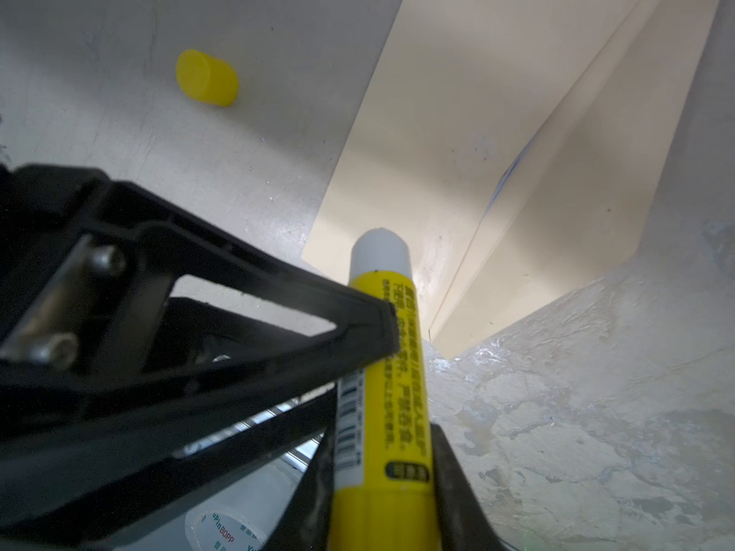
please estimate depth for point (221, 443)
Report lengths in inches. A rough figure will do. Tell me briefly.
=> The estimated depth of point (221, 443) from the camera is 3 inches.
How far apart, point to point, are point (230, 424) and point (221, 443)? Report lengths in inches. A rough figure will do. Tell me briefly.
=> Point (221, 443) lies at a distance from point (230, 424) of about 1 inch.
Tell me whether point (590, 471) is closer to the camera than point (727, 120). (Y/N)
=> N
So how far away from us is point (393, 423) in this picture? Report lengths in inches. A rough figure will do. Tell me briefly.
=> The distance from the camera to point (393, 423) is 3 inches.
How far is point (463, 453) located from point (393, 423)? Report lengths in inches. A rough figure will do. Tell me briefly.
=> Measured in 3D, the distance from point (463, 453) to point (393, 423) is 8 inches.
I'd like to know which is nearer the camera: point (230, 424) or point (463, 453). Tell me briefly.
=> Looking at point (230, 424) and point (463, 453), what sits nearer the lens is point (230, 424).
